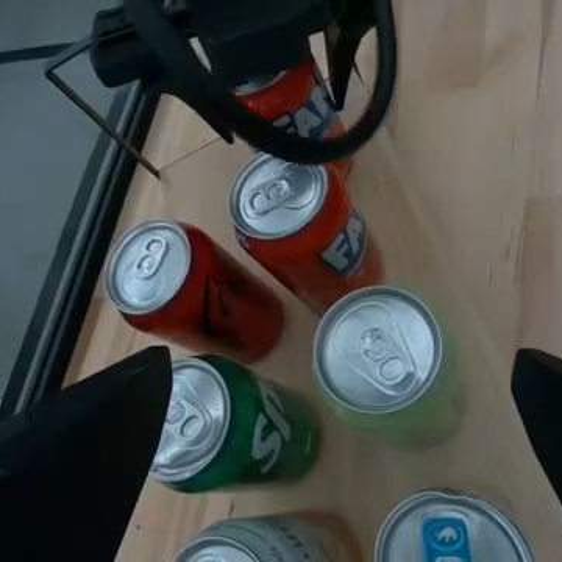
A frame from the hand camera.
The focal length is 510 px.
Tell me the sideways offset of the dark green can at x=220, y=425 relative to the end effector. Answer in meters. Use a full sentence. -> The left/right displacement of the dark green can at x=220, y=425 relative to the tool tip is 0.047 m to the left.
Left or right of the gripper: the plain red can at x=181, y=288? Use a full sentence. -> The lateral correction needed for the plain red can at x=181, y=288 is to the left.
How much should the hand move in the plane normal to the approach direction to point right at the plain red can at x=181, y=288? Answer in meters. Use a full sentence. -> The gripper should go 0.073 m to the left and 0.036 m down.
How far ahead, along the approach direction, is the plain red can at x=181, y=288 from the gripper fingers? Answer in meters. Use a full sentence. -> Depth-wise, along the approach, the plain red can at x=181, y=288 lies in front of the fingers by 0.151 m.
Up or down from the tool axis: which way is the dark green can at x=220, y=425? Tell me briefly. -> Go down.
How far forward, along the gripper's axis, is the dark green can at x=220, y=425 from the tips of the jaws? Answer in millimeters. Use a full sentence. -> Ignoring sideways offset, the dark green can at x=220, y=425 is ahead of the fingertips along the approach axis by 95 mm.
